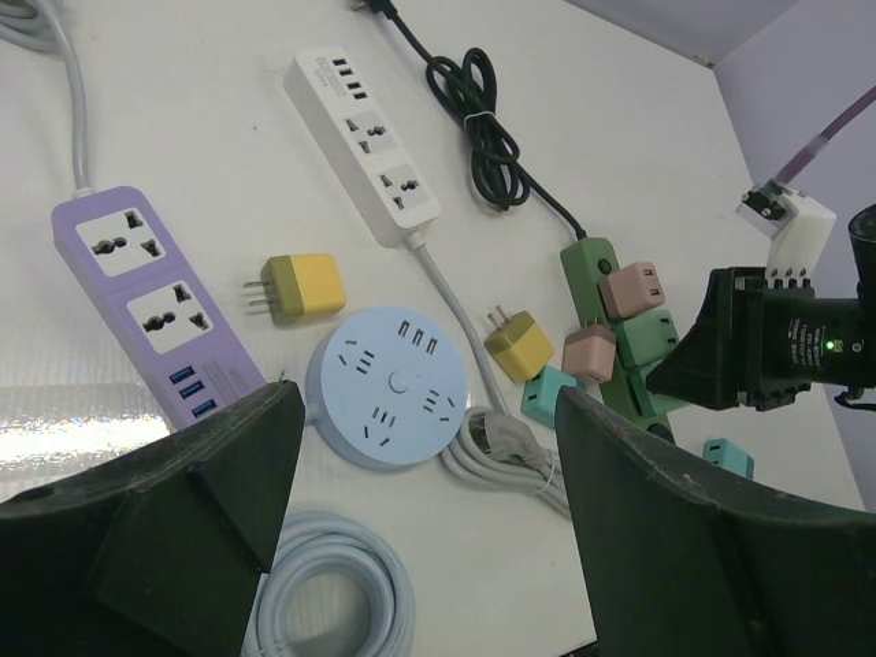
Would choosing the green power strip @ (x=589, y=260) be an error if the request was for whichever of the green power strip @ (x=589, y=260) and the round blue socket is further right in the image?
no

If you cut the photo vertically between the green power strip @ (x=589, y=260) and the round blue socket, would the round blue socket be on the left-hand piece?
yes

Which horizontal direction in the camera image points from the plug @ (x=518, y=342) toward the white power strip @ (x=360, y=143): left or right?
left

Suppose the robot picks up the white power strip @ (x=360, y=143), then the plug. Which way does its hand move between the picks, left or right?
right

